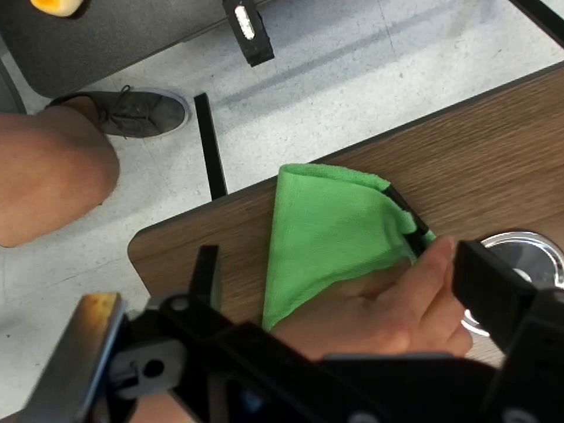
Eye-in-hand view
point (234, 278)-point (31, 275) closer to camera	Point (234, 278).
point (484, 383) z-depth	8.9 centimeters.
point (230, 97) or point (497, 221) farther away	Point (230, 97).
